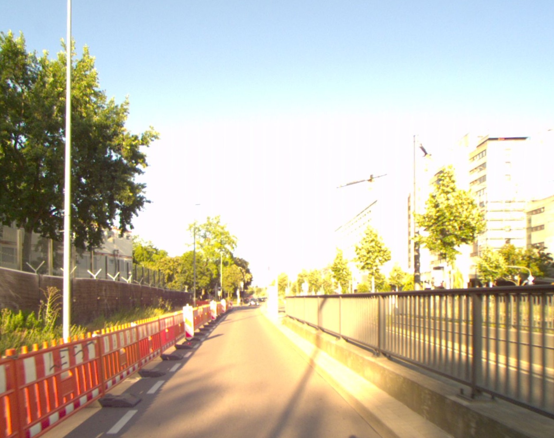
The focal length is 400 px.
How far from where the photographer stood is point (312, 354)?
31.5 feet

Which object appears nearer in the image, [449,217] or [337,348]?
[337,348]

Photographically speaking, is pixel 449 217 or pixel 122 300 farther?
pixel 122 300

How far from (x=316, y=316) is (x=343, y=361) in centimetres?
390

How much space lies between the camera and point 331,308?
9.17 m

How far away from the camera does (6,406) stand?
3241 millimetres

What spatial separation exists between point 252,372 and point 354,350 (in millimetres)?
2284

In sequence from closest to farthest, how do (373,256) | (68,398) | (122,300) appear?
(68,398)
(122,300)
(373,256)

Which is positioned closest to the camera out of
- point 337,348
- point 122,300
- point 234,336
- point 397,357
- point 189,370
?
point 397,357

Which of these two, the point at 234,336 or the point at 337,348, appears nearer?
the point at 337,348

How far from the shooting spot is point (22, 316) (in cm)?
963

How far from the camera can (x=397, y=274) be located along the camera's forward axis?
58812mm

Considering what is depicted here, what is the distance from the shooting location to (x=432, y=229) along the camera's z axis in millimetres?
17876

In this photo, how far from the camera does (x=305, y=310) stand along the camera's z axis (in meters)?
13.0

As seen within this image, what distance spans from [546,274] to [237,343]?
2626 inches

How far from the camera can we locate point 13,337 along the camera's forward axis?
8.62 m

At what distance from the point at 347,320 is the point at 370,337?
1.37 metres

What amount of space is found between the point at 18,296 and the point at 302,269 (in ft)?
191

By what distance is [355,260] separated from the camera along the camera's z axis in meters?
28.0

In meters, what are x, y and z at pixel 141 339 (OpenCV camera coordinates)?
(-2.90, 2.54, 7.94)

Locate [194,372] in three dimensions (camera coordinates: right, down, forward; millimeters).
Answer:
(-1860, 3426, 8323)

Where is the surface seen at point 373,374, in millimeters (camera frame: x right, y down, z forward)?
(1384, 2229, 5512)

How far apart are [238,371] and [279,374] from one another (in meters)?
0.98
